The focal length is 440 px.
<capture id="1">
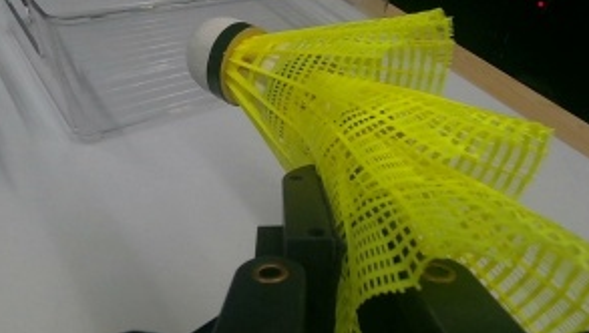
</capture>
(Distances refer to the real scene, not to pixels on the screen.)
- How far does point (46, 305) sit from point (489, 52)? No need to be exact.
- Close to 68 in.
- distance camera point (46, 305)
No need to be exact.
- 7 in.
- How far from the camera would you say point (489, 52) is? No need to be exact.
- 64 in, roughly.
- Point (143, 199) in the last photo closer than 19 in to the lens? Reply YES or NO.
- YES
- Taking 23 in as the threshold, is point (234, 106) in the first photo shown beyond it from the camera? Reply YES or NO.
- NO
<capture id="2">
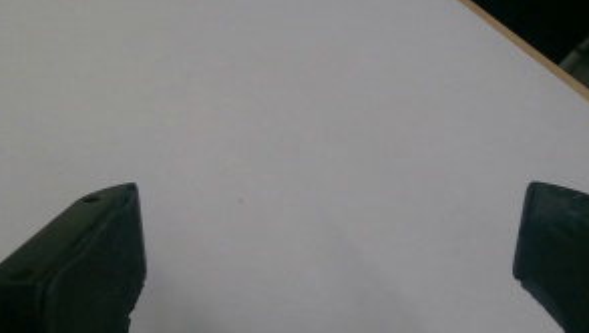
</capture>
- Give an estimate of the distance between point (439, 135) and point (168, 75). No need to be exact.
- 6 in
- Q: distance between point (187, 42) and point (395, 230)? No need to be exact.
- Around 5 in, point to point.
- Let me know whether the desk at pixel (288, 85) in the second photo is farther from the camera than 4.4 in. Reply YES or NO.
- YES
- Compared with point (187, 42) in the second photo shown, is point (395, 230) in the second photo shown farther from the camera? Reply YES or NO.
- NO
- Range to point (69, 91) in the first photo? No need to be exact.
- It's about 9 in away.
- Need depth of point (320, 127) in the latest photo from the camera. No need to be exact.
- Close to 9 in.
